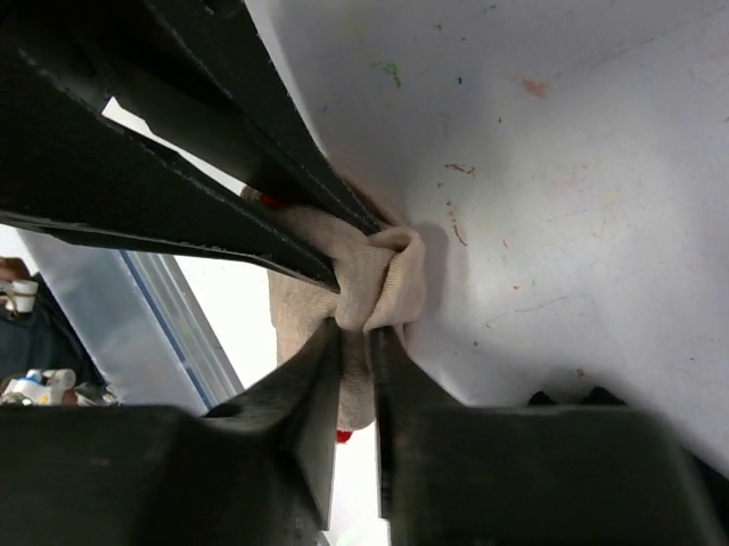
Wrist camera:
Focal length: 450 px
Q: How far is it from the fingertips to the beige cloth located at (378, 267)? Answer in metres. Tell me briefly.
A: Close to 0.033 metres.
